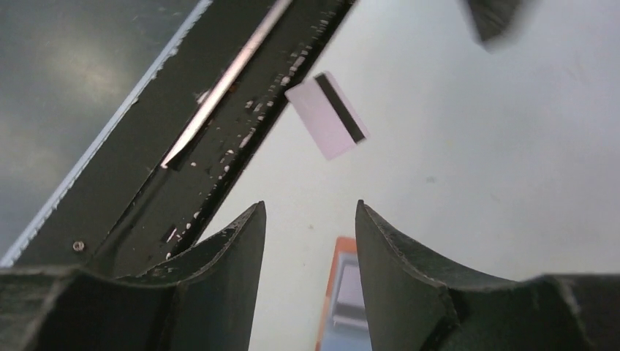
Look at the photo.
Question: What is the true 3D distance from point <567, 279> to point <129, 114>? Answer in a sentence.
Answer: The straight-line distance between point <567, 279> and point <129, 114> is 360 mm.

Question: How far does the camera sit from point <470, 102>? Answer in a sentence.
Answer: Judging by eye, point <470, 102> is 346 mm from the camera.

Question: Is it the case that point <253, 215> is closer to the camera than point <129, 114>? Answer yes or no.
Answer: yes

Question: I want to know how far point <451, 227> is from the camera. Answer in a sentence.
Answer: In camera coordinates, point <451, 227> has a depth of 322 mm.

Question: What is the distance between the camera and point <202, 36>? Answer in a sentence.
Answer: Point <202, 36> has a depth from the camera of 335 mm.

Question: Which is nearer to us in this shot, point <213, 95> or point <567, 279>? Answer in a sentence.
Answer: In this photo, of point <213, 95> and point <567, 279>, the one closer to the camera is point <567, 279>.

Question: Based on this photo, what's the distance between point <253, 215> and point <202, 36>? Answer in a sentence.
Answer: Point <202, 36> lies at a distance from point <253, 215> of about 284 mm.

Question: In three-dimensional space, how far apart are point <213, 95> and point <451, 227>? Answer in a sentence.
Answer: A straight line from point <213, 95> to point <451, 227> would be 281 mm long.

